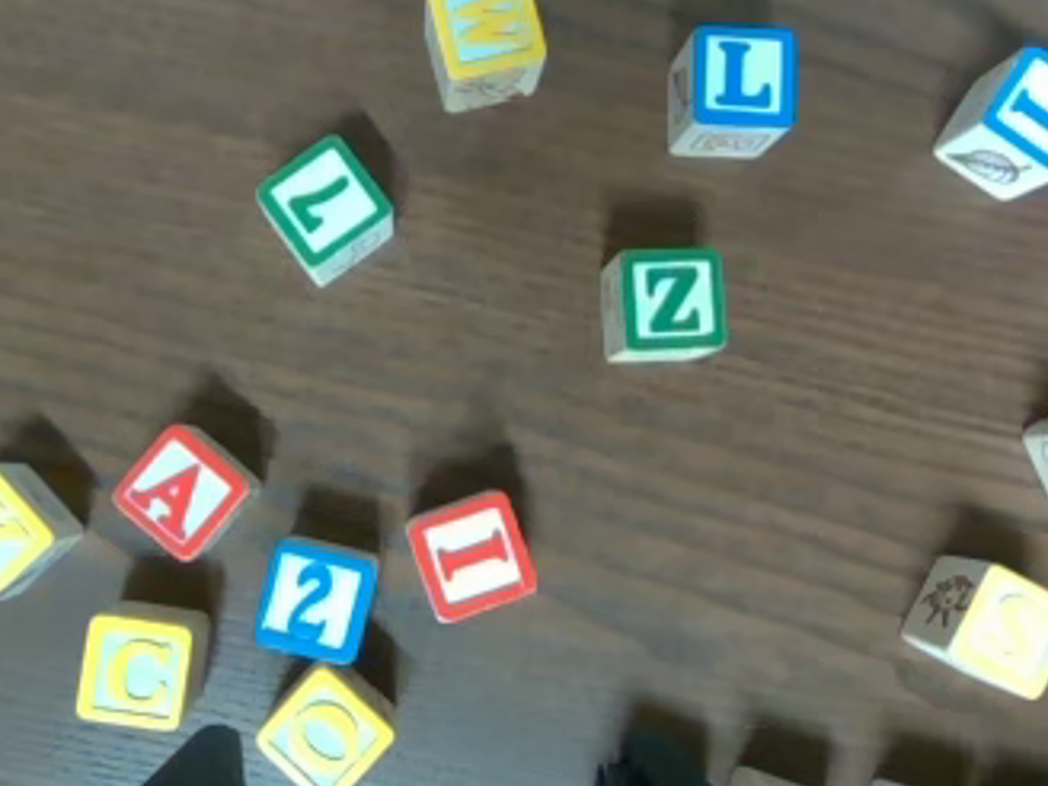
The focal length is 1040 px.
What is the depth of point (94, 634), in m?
0.295
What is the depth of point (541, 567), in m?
0.327
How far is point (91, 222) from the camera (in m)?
0.331
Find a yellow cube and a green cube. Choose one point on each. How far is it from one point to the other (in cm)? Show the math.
Yellow cube: pixel (327, 736), depth ≈ 29.5 cm
Green cube: pixel (659, 285), depth ≈ 30.2 cm
Offset in the image plane ≈ 16.1 cm
Depth offset = 30.2 − 29.5 = 0.7 cm
Distance = √(offset in the image plane² + depth offset²) = √(16.1² + 0.7²) = 16.1 cm
